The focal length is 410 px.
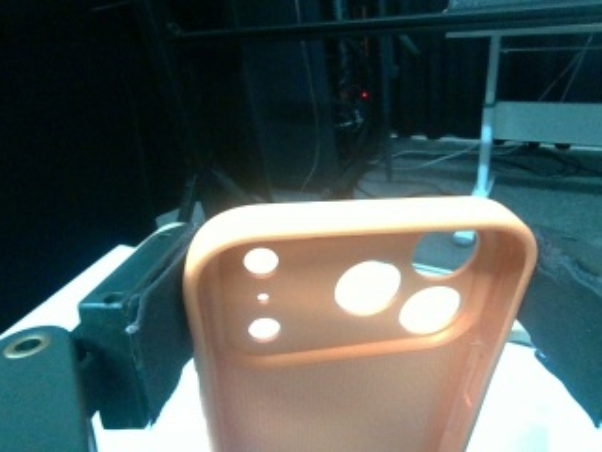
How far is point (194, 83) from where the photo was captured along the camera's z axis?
1469mm

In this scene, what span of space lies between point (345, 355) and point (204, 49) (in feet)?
4.814

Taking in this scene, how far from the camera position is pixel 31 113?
1089 millimetres

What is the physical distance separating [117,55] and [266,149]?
606 millimetres

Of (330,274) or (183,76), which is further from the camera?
(183,76)

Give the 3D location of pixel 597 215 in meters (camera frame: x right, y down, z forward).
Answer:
(1.101, -0.038, 1.464)

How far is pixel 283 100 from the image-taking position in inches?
58.86

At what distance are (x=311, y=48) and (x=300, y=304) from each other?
4.629 ft

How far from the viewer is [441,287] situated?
0.089m

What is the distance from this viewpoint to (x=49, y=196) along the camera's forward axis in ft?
3.829

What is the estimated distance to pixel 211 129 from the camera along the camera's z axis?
156.7cm

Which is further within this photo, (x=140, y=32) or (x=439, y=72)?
(x=439, y=72)

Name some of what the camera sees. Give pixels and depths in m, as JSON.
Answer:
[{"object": "case", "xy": [352, 358], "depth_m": 0.092}]

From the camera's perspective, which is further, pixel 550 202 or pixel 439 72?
pixel 439 72

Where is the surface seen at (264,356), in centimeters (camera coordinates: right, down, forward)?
(-0.8, 2.9, 9.2)

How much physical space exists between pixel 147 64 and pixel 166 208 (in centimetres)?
51.7

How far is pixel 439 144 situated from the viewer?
2.109 m

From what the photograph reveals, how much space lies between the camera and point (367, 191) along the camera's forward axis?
186.2 centimetres
